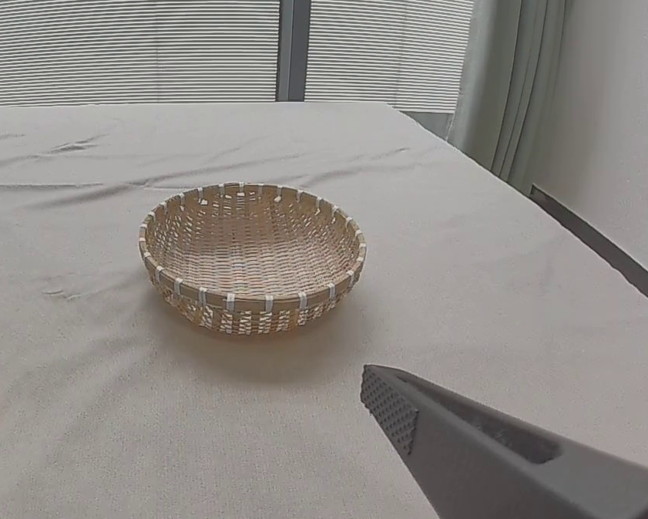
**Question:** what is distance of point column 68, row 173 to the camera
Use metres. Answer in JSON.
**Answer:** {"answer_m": 0.680}

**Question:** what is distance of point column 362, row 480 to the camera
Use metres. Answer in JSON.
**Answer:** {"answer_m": 0.342}

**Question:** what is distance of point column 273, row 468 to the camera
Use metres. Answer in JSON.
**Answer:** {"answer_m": 0.336}

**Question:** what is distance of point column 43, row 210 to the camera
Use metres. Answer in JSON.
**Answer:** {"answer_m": 0.563}

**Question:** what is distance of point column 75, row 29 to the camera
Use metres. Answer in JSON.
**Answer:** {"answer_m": 1.067}

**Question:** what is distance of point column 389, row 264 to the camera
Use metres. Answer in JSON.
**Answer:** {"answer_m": 0.612}

